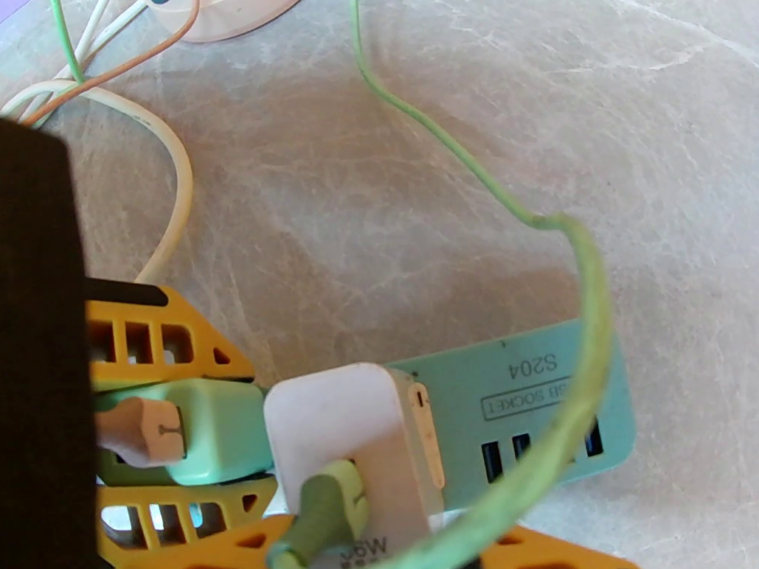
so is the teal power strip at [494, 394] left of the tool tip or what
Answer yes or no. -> No
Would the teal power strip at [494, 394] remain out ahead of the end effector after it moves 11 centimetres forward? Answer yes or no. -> No
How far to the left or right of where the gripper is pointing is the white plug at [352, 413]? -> 0.5 centimetres left
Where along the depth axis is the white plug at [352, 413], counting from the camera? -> 9.2 centimetres
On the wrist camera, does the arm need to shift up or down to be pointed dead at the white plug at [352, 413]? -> Up
